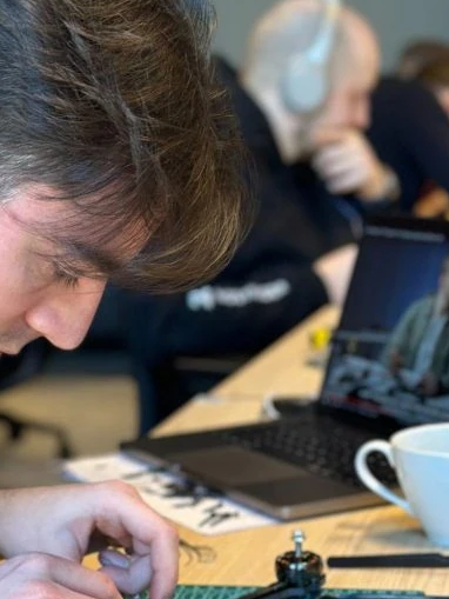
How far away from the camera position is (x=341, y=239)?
12.0 feet

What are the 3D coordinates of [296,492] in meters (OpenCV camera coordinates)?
(0.08, 0.21, 1.56)

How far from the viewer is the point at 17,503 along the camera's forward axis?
1308 mm

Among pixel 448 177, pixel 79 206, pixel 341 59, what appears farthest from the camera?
pixel 448 177

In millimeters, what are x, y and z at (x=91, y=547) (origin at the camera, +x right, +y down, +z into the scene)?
(-123, 229, 1286)

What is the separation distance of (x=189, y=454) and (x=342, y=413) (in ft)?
0.86

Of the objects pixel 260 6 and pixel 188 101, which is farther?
pixel 260 6

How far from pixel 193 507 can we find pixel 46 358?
2.15m

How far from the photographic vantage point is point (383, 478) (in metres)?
1.58

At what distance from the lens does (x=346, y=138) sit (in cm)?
357

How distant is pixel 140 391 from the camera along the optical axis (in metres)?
3.15

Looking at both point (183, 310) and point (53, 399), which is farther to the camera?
point (53, 399)

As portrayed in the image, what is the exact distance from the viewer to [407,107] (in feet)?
13.5

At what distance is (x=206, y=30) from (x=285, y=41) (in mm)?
2446

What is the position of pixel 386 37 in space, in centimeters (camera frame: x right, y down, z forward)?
(73, -119, 657)

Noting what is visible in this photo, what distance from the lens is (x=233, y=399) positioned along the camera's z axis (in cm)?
216

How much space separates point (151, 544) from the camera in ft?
3.94

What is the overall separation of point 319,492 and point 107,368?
4.52 meters

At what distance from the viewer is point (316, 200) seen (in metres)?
3.71

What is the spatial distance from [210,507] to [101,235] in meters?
0.59

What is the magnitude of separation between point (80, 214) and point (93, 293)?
11cm

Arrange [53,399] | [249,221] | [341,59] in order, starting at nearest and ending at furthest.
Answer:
[249,221] < [341,59] < [53,399]

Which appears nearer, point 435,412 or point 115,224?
point 115,224
